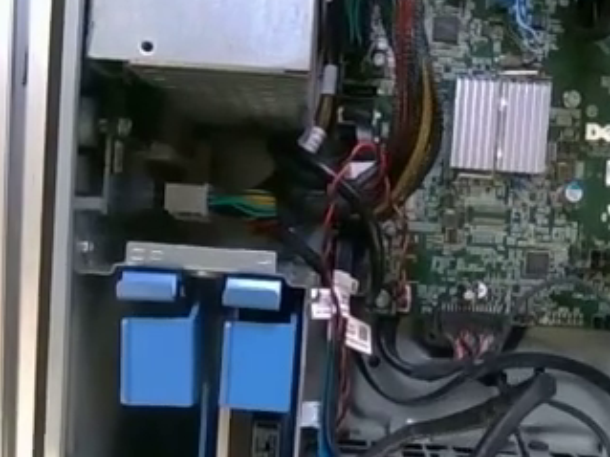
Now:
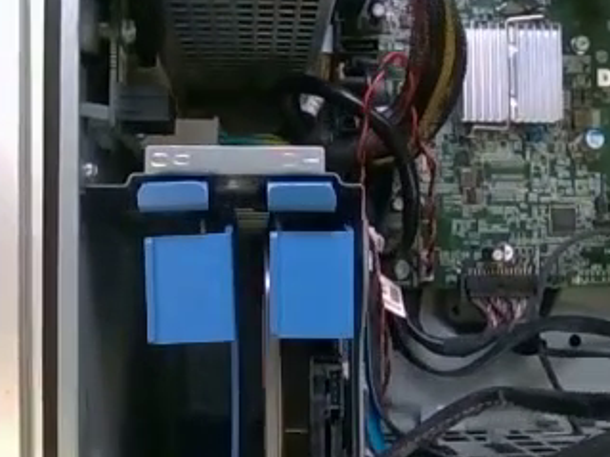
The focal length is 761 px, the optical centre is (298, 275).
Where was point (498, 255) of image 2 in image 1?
[470, 294]
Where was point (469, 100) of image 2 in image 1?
[457, 148]
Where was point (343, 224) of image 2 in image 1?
[289, 316]
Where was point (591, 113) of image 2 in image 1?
[576, 165]
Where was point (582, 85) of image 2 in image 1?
[569, 138]
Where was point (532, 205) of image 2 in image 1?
[509, 248]
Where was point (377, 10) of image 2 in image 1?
[378, 59]
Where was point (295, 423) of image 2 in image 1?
out of view
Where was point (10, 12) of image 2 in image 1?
[46, 32]
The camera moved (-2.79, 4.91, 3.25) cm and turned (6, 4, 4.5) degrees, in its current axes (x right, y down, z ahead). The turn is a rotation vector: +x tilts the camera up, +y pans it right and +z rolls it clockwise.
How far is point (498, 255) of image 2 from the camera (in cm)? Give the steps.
Same point in image 1: (470, 294)
Lens distortion: small
Without the rotation = (470, 294) rotated by (-6, -4, -4.5) degrees = (420, 362)
Disparity in y = 362 - 255 = 107 px
Pixels from centre = 362 - 275 = 87 px
Depth = (focal length · move down - pixels from centre · move ahead) / disparity = (761 · 4.91 - 87 · 3.25) / 107 = (3736.51 - 282.75) / 107 = 3453.76 / 107 = 32.3 cm
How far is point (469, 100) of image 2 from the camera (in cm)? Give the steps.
Same point in image 1: (457, 148)
Lens distortion: small
Without the rotation = (457, 148) rotated by (-6, -4, -4.5) degrees = (394, 220)
Disparity in y = 220 - 100 = 120 px
Pixels from centre = 220 - 275 = -55 px
Depth = (focal length · move down - pixels from centre · move ahead) / disparity = (761 · 4.91 - (-55) · 3.25) / 120 = (3736.51 - (-178.75)) / 120 = 3915.26 / 120 = 32.6 cm
